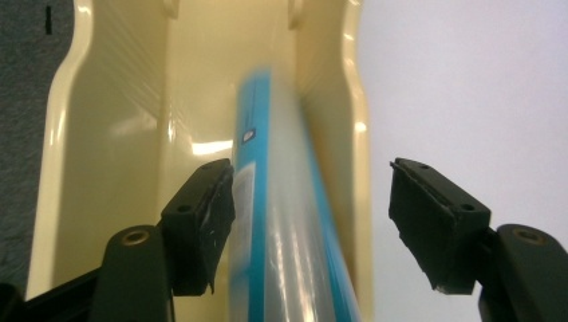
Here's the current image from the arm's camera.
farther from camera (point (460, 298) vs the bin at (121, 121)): Point (460, 298).
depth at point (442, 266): 0.077m.
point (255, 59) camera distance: 0.317m.
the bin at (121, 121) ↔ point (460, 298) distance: 0.391m.
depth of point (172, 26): 0.307m.
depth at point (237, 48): 0.315m.
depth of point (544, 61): 0.373m.
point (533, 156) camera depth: 0.360m.
